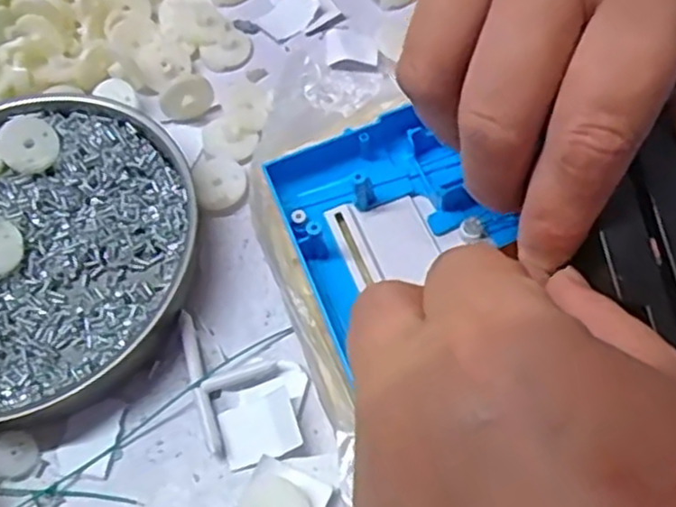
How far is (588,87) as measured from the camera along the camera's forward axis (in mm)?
157

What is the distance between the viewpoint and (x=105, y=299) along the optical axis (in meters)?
0.269

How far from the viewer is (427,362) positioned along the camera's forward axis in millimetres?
133

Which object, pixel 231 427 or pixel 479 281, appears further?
pixel 231 427

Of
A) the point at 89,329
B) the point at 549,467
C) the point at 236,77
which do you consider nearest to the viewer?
the point at 549,467

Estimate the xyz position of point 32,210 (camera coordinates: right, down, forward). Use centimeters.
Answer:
(-12.3, -1.7, 28.4)

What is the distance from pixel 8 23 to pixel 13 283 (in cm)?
12.4

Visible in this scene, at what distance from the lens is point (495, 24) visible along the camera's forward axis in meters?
0.166

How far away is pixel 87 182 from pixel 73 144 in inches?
0.72

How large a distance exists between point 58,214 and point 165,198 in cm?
4.5

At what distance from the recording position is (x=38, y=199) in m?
0.285

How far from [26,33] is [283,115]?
0.420 ft

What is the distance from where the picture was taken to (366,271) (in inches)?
9.33

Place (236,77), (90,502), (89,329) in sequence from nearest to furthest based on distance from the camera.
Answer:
1. (90,502)
2. (89,329)
3. (236,77)

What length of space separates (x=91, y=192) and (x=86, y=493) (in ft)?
0.383

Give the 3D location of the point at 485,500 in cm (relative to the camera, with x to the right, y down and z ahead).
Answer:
(2.4, 4.1, 12.0)

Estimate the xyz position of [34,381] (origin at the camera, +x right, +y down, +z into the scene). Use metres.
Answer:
(-0.109, 0.046, 0.254)

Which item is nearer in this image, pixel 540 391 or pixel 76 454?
pixel 540 391

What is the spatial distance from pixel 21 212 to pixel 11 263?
2.2 centimetres

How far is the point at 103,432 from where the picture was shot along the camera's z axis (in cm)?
24.7

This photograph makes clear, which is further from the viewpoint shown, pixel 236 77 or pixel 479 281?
pixel 236 77

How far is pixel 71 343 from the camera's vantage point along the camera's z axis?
26.3cm

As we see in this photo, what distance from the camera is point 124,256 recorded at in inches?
10.91
